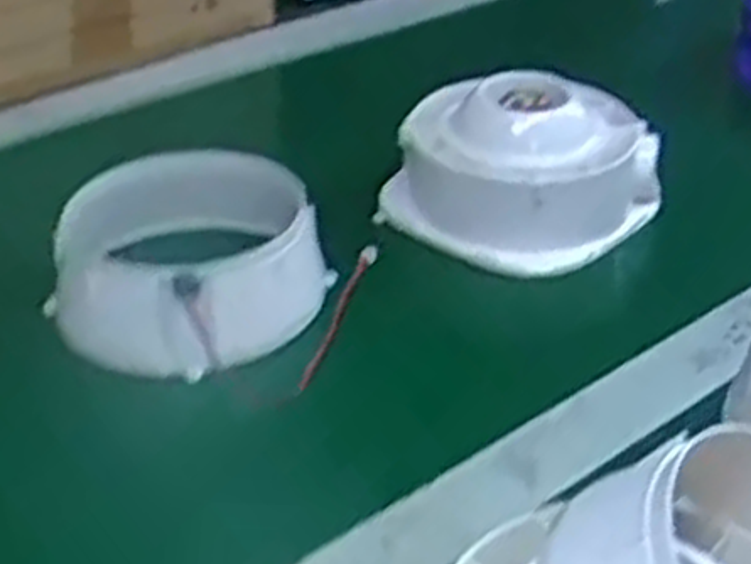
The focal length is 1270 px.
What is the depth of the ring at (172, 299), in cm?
61.0
